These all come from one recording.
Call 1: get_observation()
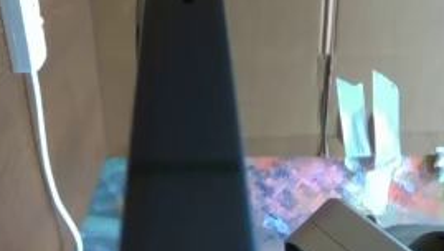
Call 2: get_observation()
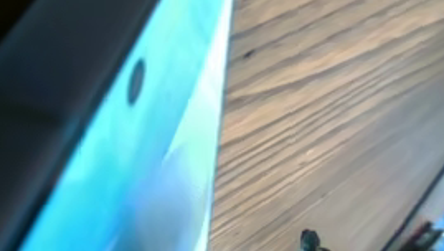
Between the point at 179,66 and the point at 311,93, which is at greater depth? The point at 311,93.
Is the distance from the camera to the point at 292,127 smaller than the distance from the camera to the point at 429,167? Yes.
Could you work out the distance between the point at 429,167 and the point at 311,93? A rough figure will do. Around 0.25m.
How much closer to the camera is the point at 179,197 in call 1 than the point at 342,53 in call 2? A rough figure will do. 0.07m.
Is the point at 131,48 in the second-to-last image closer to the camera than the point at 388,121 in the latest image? No.
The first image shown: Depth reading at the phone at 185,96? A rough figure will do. Around 0.08m.
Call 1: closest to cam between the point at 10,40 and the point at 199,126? The point at 199,126.
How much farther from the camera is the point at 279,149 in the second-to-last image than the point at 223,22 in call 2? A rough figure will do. 1.06m.
